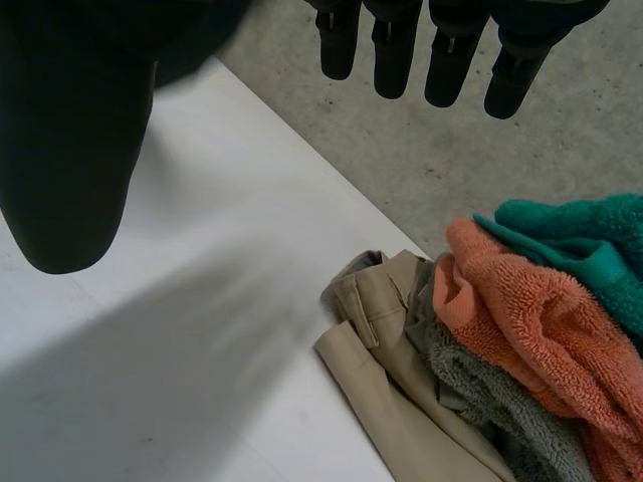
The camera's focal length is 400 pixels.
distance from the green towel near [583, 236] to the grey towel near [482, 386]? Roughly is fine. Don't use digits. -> One hundred nine millimetres
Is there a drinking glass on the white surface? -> No, there isn't.
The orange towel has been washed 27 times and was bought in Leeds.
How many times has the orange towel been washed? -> 27 times
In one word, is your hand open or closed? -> Open
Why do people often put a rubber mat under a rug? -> It keeps the rug from slipping on the floor.
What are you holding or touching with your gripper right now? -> I'm not holding or touching anything.
